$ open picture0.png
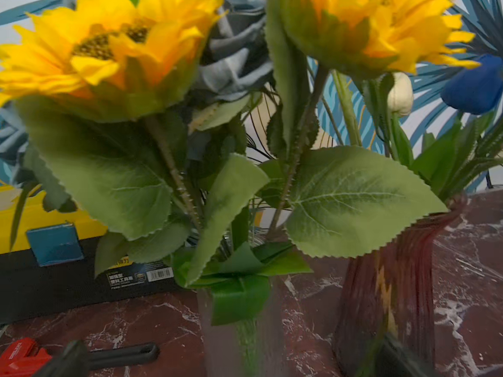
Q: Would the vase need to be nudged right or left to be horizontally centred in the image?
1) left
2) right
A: 1
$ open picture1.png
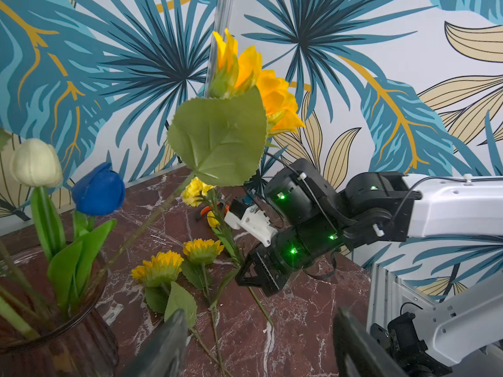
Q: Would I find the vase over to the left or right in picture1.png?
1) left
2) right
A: 1
